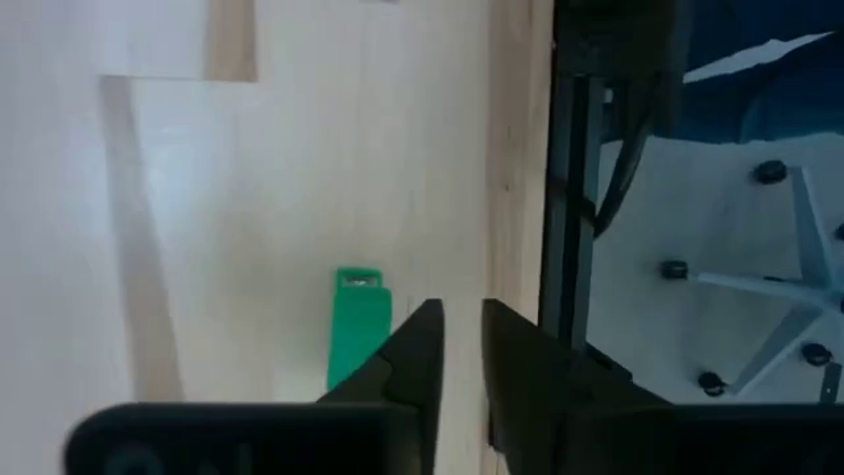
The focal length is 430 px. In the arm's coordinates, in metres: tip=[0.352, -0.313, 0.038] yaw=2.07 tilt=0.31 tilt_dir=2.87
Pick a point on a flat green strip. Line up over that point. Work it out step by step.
Flat green strip: at (359, 329)
Going straight down, the gripper lands at: (426, 278)
Error right in the picture ≈ -0.026 m
Error up in the picture ≈ -0.010 m
Picture right, in the arm's axes = (cos(yaw), sin(yaw)) = (cos(2.07), sin(2.07)) = (-0.479, 0.878)
Picture up, in the arm's axes = (-sin(yaw), cos(yaw)) = (-0.878, -0.479)
Move = error right · picture right + error up · picture up = -0.026 · (-0.479, 0.878) + (-0.010) · (-0.878, -0.479) = (0.021, -0.018) m
Target = tip + move = (0.352, -0.313) + (0.021, -0.018) = (0.373, -0.331) m
Distance to move = √(0.021² + (-0.018)²) = 0.028 m
Lined up before the move (within 0.02 m)? 0.028 ≥ 0.02, so no
